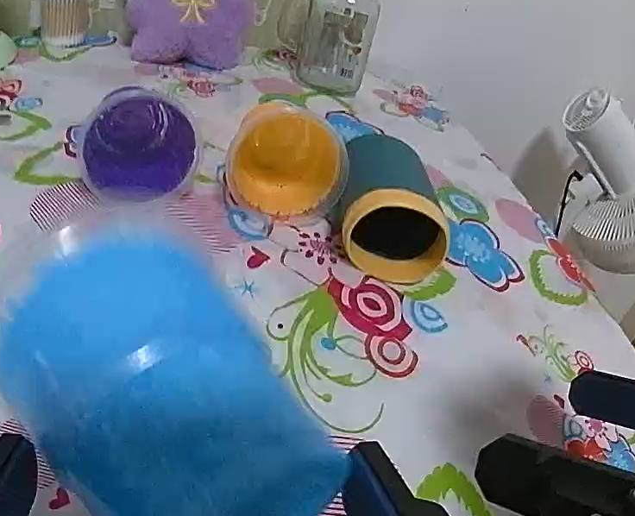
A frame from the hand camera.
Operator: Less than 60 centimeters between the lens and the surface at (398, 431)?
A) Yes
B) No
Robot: A
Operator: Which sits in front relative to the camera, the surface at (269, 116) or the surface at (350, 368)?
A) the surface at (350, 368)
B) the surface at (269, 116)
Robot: A
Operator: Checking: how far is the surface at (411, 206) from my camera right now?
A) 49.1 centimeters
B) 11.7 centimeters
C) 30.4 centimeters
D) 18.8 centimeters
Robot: C
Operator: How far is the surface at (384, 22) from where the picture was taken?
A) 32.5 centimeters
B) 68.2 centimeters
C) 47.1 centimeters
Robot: B
